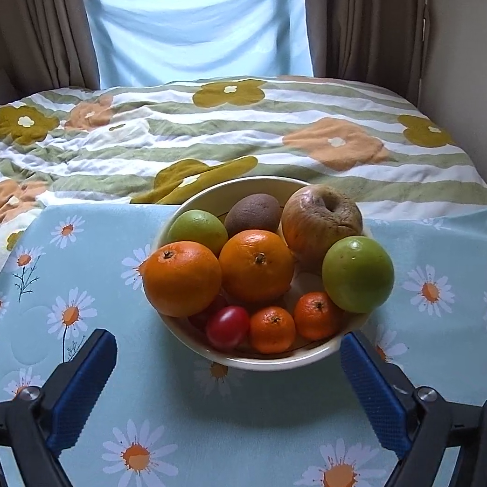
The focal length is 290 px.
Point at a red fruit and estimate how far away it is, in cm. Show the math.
Position in the image: (228, 326)
Opposite edges: (208, 340), (248, 314)
Span in pixels = √((248 − 208)² + (340 − 314)²) = 48 px
True span ≈ 3.4 cm
Distance from the camera = focal length × true span / span in pixels = 290 × 3.4 / 48 = 20.5 cm
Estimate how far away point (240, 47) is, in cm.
116.2
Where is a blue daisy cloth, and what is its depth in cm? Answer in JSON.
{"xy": [192, 448], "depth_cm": 17.8}
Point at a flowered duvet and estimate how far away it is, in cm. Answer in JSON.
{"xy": [161, 143], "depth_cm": 79.6}
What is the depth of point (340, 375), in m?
0.20
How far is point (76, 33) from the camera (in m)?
0.97
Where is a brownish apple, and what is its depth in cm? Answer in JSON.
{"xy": [319, 215], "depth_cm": 21.2}
